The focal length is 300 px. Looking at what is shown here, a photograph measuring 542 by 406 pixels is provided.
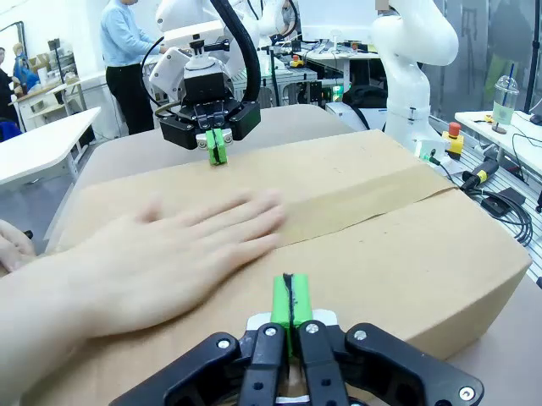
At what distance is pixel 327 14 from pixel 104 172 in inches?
76.41

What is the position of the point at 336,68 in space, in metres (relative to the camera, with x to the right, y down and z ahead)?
(0.464, -1.111, 2.084)

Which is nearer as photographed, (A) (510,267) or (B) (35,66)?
(A) (510,267)

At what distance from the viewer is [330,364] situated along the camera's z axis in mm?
88

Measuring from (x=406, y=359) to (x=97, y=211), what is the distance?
26.8cm

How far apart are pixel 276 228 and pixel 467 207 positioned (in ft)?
0.521

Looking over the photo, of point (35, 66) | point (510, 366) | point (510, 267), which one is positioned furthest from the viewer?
point (35, 66)

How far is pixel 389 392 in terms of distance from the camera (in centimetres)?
9.3

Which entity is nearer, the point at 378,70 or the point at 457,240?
the point at 457,240

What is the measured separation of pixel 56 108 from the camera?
265.3 centimetres

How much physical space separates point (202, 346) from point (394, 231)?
0.507ft

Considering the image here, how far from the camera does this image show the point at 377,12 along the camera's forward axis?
168.5cm

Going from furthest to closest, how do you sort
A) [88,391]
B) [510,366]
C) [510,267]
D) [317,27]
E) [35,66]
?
[35,66], [317,27], [510,366], [510,267], [88,391]

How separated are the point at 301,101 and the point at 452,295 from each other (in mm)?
2252

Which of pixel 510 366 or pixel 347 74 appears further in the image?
pixel 347 74

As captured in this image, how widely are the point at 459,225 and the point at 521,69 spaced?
2.719m

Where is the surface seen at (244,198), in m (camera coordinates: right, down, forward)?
(-0.024, -0.014, 0.234)

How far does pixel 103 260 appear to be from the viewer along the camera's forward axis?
16.1cm

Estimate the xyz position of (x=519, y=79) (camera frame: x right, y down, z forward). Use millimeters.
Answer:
(2040, -1134, 1772)

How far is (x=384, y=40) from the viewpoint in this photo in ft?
1.963

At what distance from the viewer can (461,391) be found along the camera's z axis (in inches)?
2.67

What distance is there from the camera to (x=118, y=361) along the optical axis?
0.459 ft

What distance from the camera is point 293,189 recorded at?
25.3 centimetres
